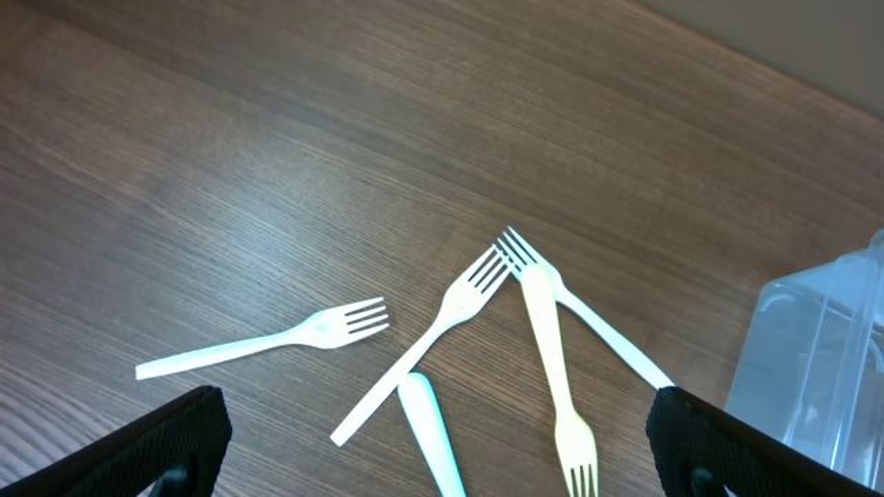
Input: From the wrist camera's view, if the gripper slides left, is it moving away from or toward the angled fork located at 336,326?
Output: toward
Input: To slide the container located at 805,395 away from the centre of the photo, which side of it should you push on, left or right?
Output: left
Input: Which half, bottom or top, does the container located at 805,395 occupy after the frame is given a three-quarter turn clockwise?
Output: top
